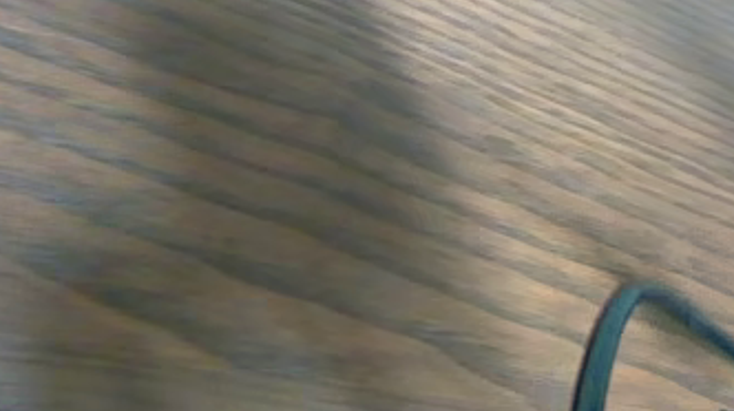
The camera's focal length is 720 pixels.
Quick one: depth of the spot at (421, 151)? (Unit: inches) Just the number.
8.3
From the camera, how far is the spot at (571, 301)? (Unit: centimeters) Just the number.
21.4
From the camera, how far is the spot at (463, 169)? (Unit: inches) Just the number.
8.4
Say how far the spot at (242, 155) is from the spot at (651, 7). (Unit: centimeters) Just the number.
16.9
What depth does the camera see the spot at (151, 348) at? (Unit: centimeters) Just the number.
17.4
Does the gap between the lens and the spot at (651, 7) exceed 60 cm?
No
